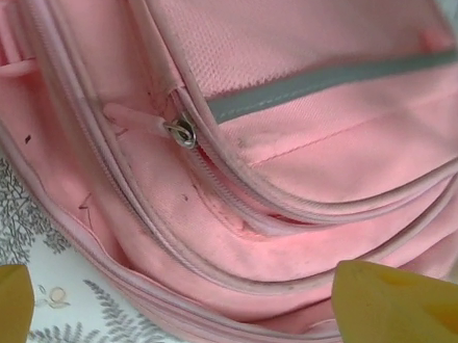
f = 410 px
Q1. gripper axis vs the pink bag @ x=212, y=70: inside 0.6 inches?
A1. No.

